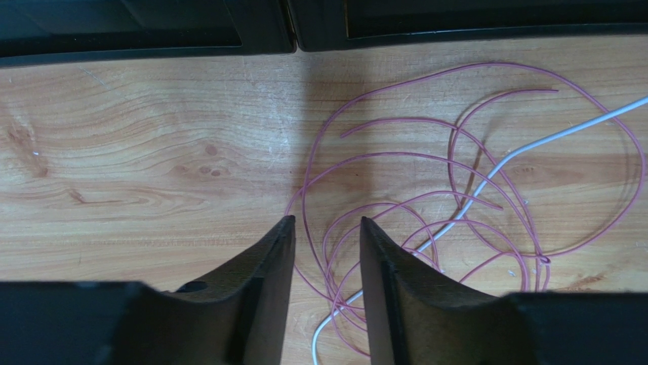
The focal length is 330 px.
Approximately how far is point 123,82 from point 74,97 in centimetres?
2.6

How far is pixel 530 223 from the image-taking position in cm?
15.4

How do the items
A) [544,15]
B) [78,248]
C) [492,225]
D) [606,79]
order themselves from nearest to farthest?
1. [544,15]
2. [606,79]
3. [492,225]
4. [78,248]

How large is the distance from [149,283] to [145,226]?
1.49 inches

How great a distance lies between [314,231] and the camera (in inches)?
6.45

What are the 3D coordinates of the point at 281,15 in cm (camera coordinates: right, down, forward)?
(-1.3, -4.5, 8.8)

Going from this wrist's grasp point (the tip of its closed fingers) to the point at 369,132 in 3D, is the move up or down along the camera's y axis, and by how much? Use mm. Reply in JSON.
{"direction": "up", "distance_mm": 42}

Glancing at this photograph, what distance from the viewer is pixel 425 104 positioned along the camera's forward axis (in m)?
0.136

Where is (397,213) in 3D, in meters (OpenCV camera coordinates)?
(0.033, 0.013, 0.157)

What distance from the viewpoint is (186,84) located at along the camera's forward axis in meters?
0.140

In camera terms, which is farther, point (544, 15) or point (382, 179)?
point (382, 179)

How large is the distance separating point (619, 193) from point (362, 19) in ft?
0.465

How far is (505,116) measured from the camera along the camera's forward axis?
0.446 ft

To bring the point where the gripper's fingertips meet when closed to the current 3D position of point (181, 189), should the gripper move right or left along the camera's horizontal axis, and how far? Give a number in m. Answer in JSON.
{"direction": "left", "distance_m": 0.071}

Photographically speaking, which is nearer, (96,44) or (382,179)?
(96,44)

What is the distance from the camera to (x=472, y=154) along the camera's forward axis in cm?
14.3

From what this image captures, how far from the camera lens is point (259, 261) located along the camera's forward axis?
0.092 meters

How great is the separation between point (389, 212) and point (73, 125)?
15.2 centimetres

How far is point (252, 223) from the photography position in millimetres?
164

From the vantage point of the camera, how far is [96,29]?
0.097m

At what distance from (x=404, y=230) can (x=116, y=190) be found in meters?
0.144

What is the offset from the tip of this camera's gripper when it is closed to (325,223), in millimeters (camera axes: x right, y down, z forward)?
(-1, 0, 12)

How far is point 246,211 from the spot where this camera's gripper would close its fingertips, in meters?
0.042

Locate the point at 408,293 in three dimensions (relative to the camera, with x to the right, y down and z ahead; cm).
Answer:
(1.7, 2.2, 6.8)

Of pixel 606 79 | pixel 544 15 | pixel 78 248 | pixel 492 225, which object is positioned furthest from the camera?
pixel 78 248

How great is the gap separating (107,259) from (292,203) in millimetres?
111

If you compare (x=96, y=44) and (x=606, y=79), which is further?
(x=606, y=79)
